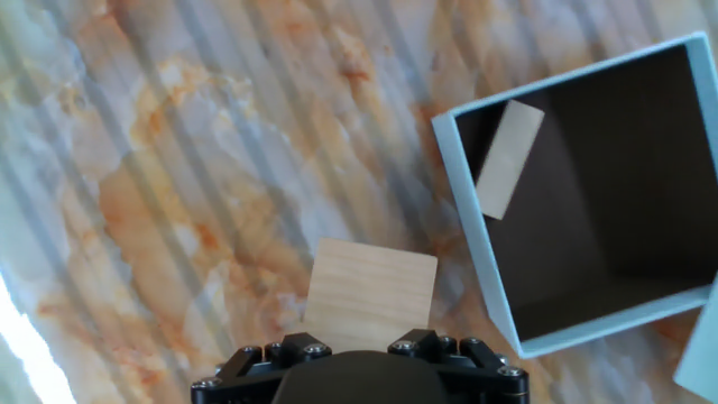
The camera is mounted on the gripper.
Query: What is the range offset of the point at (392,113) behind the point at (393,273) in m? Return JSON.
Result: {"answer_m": 0.143}
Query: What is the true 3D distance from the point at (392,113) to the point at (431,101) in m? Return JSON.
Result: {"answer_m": 0.028}
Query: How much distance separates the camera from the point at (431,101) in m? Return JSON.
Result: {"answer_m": 0.343}
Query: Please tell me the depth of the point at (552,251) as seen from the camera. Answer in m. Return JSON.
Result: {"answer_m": 0.350}
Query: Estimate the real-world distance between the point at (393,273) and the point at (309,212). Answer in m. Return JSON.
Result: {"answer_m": 0.159}
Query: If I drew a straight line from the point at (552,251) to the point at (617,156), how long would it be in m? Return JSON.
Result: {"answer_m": 0.077}
